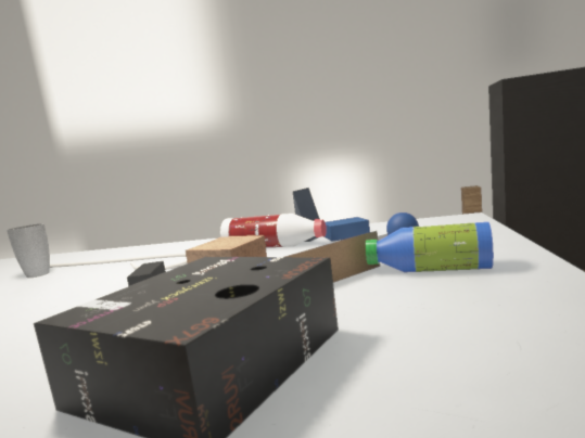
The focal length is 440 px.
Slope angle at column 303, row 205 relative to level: 76 degrees
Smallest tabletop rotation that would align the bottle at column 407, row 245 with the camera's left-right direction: 16 degrees
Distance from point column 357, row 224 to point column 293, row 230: 11.7 centimetres
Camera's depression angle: 8 degrees
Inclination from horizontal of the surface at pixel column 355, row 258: 90 degrees
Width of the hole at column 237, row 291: 3.2 centimetres
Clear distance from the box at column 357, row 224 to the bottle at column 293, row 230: 0.8 centimetres
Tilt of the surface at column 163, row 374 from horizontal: 90 degrees
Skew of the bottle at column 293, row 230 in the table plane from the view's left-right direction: 20 degrees
